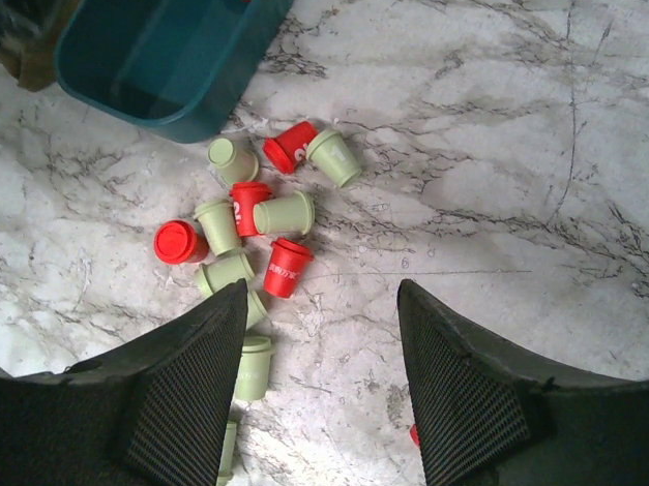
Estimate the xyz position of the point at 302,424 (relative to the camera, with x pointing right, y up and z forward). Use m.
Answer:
(-0.017, -0.143, 0.318)

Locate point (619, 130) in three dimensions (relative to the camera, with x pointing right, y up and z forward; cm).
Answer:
(23.2, 8.8, 31.4)

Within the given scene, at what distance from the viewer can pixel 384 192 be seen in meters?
0.342

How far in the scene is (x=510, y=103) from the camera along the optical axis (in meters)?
0.336

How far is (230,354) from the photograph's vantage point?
121 mm

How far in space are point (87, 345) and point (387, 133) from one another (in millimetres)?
330

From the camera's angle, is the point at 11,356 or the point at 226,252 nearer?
the point at 226,252

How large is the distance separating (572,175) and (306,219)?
212mm

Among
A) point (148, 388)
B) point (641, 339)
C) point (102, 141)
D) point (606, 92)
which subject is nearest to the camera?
point (148, 388)

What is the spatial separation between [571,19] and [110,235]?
1.492 ft

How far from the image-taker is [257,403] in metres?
0.328

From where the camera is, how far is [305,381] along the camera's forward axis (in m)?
0.324

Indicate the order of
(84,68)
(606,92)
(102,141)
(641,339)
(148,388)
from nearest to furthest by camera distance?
(148,388) < (641,339) < (606,92) < (84,68) < (102,141)

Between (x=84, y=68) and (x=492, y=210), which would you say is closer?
(x=492, y=210)

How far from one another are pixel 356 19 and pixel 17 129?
0.375 meters

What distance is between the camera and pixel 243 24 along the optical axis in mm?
326

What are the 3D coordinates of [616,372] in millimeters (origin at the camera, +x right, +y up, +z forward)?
(207, -92, 283)

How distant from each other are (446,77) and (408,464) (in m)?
0.317

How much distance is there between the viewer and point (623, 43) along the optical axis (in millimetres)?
327

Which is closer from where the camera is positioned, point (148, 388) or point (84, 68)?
point (148, 388)

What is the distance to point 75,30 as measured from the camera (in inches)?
14.33

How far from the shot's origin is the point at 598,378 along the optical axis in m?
0.072

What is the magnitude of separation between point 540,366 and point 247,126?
13.83 inches
